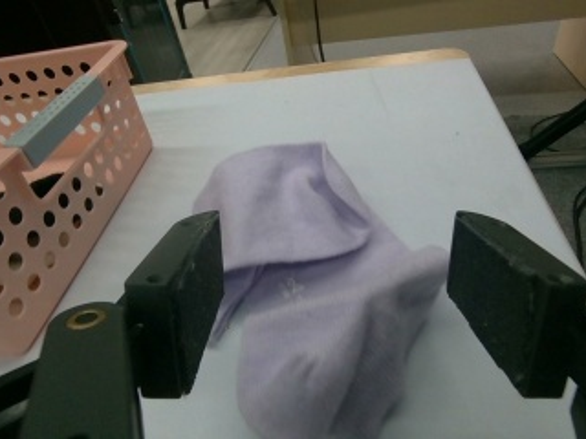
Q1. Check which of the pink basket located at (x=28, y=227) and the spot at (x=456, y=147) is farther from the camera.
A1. the spot at (x=456, y=147)

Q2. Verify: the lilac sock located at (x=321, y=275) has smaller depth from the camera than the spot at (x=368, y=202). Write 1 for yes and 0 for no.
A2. 1

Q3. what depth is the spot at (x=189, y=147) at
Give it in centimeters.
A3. approx. 32.3 centimeters

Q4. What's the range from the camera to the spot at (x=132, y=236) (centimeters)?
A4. approx. 25.1 centimeters

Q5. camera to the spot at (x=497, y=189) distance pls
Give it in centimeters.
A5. approx. 22.0 centimeters

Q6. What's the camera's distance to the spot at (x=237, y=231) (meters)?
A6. approx. 0.189 meters

